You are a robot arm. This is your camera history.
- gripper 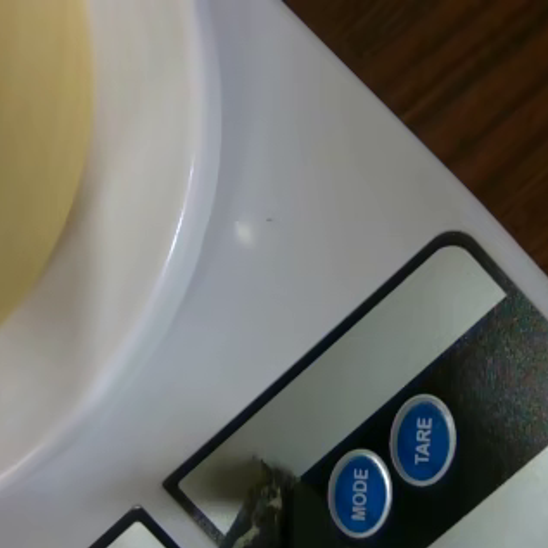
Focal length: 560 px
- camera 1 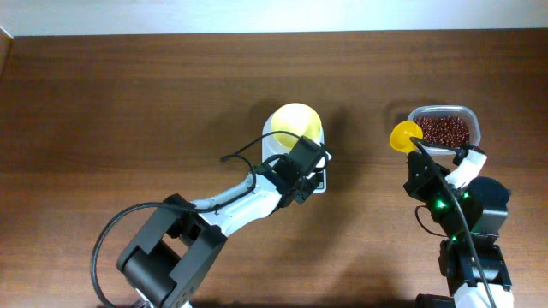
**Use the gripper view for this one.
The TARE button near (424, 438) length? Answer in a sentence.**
Measured end to end, the TARE button near (424, 438) is approximately 0.6 inches.

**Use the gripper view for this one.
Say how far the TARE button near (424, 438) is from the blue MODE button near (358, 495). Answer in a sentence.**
The vector from the TARE button near (424, 438) to the blue MODE button near (358, 495) has a length of 0.6 inches.

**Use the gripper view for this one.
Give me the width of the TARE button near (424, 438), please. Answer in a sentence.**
Measured across, the TARE button near (424, 438) comes to 0.4 inches.

